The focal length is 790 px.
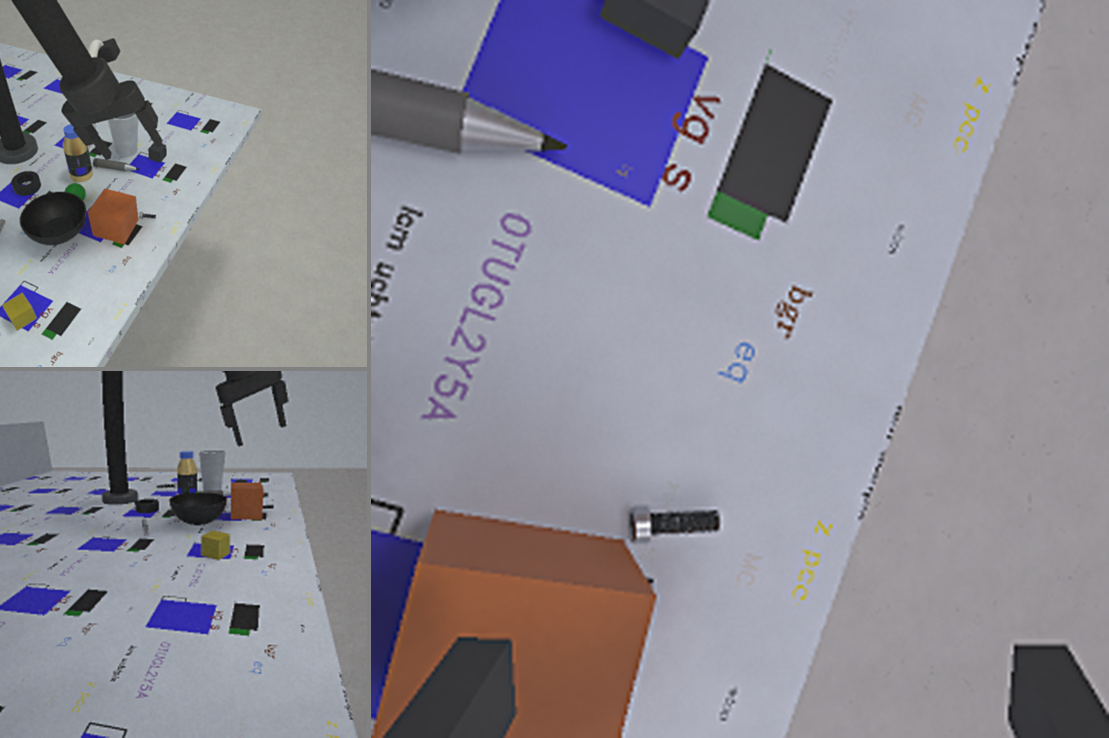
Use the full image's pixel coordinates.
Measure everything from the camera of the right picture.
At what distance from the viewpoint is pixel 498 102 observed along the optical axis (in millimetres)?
259

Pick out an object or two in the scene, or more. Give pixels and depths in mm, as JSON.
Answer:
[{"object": "bolt", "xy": [669, 523], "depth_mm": 273}, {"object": "cube", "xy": [559, 650], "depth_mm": 213}]

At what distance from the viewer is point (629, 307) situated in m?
0.274

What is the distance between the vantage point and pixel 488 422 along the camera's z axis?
0.865 ft

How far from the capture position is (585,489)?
0.897ft

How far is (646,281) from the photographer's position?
0.276 meters

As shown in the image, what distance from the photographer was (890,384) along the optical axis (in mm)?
304
